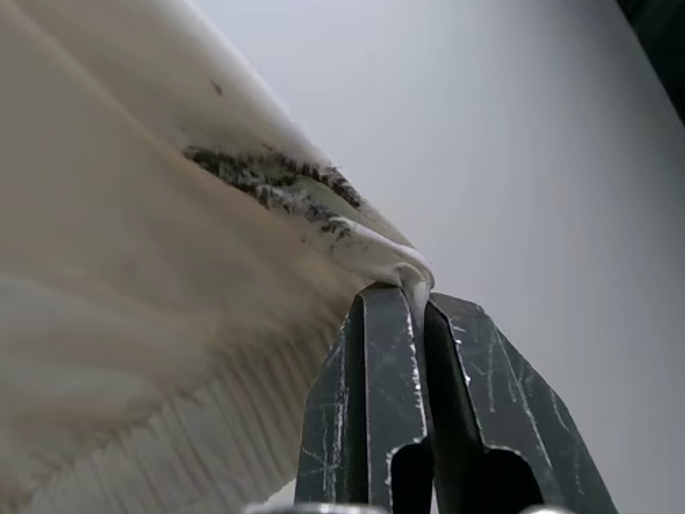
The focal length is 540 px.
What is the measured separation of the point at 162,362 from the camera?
114 millimetres

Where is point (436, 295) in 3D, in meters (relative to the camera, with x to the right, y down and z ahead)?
(0.015, 0.006, 0.083)

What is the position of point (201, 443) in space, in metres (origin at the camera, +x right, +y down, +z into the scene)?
(-0.029, 0.038, 0.111)

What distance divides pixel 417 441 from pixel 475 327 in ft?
0.07

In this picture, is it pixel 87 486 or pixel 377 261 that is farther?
pixel 87 486

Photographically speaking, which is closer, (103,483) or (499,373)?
(499,373)

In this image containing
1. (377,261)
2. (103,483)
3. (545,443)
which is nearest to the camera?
(545,443)

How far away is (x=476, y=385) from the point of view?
6.7 cm

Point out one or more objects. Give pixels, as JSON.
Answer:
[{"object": "shorts", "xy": [103, 302]}]

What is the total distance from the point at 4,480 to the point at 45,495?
0.01m

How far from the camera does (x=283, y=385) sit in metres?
0.10

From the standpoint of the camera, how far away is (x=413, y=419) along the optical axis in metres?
0.06

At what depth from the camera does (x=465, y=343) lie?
0.238 feet

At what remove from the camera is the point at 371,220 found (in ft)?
0.28

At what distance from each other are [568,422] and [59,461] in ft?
0.36

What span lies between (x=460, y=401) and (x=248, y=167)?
0.05 m

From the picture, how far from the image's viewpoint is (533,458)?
0.194ft

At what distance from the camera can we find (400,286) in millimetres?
83
